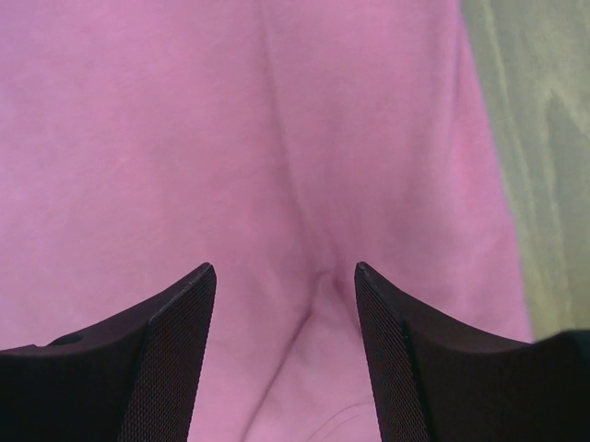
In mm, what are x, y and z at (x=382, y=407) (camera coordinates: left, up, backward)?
(-25, -54, -106)

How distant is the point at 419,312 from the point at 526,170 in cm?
12.4

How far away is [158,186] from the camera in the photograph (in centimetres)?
18.7

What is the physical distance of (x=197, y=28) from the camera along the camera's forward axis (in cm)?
16.7

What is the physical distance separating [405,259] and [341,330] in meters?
0.051

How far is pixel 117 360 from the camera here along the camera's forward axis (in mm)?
70

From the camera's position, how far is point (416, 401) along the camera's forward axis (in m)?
0.074

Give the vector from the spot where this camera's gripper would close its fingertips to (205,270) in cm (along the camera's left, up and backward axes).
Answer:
(2.9, 0.2, 1.3)

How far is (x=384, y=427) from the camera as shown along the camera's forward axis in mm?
103

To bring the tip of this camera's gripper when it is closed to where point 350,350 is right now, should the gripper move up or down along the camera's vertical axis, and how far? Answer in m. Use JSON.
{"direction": "down", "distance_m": 0.050}

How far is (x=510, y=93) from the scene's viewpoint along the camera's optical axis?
0.542 feet

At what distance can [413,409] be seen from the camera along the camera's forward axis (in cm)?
7.7

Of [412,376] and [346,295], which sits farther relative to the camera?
[346,295]

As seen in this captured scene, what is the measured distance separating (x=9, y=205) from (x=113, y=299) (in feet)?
0.248

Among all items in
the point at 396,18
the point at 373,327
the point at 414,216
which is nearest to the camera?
the point at 373,327

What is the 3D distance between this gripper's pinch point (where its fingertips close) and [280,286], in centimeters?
4.9

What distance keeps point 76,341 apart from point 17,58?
17.4cm

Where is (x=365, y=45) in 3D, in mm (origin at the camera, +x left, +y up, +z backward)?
(-30, 79, -161)

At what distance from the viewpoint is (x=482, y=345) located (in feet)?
0.213

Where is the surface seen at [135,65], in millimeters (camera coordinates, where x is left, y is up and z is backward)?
(78, 76, -173)

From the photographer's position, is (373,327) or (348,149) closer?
(373,327)

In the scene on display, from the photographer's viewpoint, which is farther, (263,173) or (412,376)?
(263,173)

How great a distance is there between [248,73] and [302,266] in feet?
0.326

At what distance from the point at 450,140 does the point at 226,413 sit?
0.199 meters

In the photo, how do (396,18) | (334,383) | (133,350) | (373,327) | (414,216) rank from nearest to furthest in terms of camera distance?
(133,350) < (373,327) < (396,18) < (414,216) < (334,383)

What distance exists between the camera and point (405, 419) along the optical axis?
0.082 m

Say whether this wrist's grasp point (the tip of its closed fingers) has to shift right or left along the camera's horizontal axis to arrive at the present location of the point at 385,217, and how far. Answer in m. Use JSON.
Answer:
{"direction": "right", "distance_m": 0.050}
